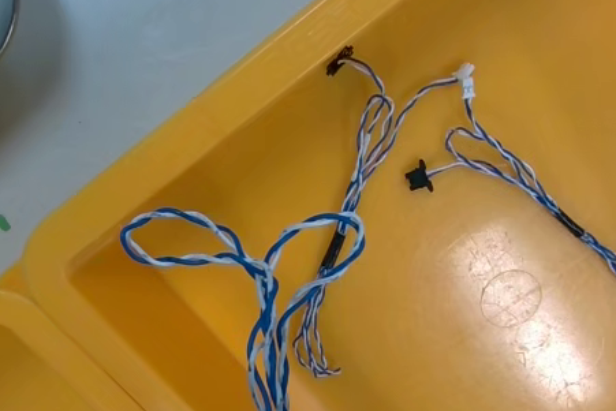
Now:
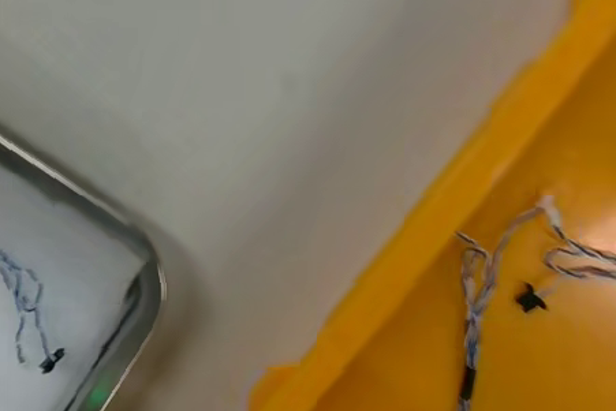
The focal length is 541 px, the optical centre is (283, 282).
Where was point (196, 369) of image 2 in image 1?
[35, 154]
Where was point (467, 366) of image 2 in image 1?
[338, 232]
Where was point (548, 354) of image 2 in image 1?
[420, 242]
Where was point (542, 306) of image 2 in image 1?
[429, 189]
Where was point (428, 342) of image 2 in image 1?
[305, 194]
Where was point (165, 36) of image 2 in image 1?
out of view
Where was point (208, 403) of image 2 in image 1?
[41, 200]
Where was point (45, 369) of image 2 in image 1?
out of view
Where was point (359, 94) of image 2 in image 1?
out of view
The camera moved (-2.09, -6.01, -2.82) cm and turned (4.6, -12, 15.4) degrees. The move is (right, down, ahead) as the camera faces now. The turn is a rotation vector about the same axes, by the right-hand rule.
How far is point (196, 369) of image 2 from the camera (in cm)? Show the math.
In image 1: (35, 154)
Lens distortion: small
Corrected for the turn = (35, 154) rotated by (-4.6, 12, -15.4) degrees = (146, 256)
Parallax in y = 256 - 369 = -113 px
Pixels from centre = 256 - 282 = -26 px
Depth = (focal length * move down - pixels from centre * move ahead) / parallax = (541 * (-6.01) - (-26) * (-2.82)) / (-113) = (-3251.41 - 73.32) / (-113) = -3324.73 / (-113) = 29.4 cm
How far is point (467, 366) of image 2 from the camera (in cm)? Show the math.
In image 1: (338, 232)
Lens distortion: small
Corrected for the turn = (338, 232) rotated by (-4.6, 12, -15.4) degrees = (444, 245)
Parallax in y = 245 - 366 = -121 px
Pixels from centre = 245 - 282 = -37 px
Depth = (focal length * move down - pixels from centre * move ahead) / parallax = (541 * (-6.01) - (-37) * (-2.82)) / (-121) = (-3251.41 - 104.34) / (-121) = -3355.75 / (-121) = 27.7 cm
